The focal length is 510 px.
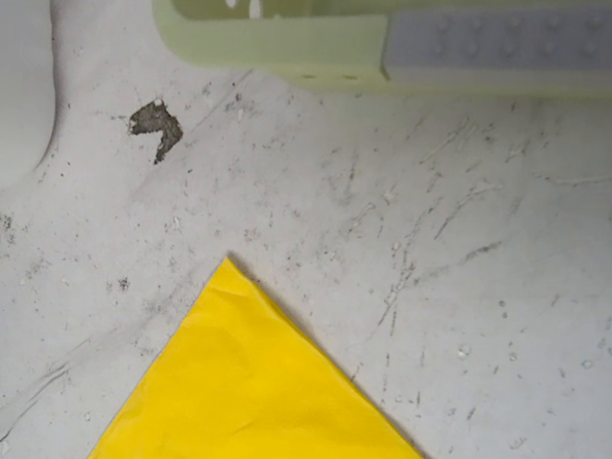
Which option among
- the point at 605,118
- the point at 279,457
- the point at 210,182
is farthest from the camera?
the point at 210,182

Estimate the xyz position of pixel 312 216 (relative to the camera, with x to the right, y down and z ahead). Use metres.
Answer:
(0.001, -0.004, 0.212)

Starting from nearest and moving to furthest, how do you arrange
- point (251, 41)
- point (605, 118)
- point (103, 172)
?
point (251, 41), point (605, 118), point (103, 172)

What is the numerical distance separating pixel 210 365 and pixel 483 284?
11.3 centimetres

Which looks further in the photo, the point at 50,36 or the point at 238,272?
the point at 50,36

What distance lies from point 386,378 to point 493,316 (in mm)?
42

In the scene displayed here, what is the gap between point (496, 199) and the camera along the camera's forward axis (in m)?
0.190

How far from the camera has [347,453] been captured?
0.199 m

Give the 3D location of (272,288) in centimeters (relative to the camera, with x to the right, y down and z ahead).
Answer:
(-1.5, 2.4, 21.6)

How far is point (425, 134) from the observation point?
0.652ft

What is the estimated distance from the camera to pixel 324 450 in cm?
20.2

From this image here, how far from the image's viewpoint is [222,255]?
225 mm

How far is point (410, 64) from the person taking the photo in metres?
0.117

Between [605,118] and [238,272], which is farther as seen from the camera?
[238,272]

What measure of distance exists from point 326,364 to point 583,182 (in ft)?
0.332

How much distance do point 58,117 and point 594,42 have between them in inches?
9.50

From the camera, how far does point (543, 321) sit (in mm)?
183

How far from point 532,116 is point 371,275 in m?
0.070

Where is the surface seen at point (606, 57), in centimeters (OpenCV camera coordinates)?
(5.1, -2.7, 10.6)

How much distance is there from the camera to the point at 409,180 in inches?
7.86

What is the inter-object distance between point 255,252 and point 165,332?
0.059m

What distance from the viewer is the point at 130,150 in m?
0.246

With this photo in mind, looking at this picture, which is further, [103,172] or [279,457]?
[103,172]
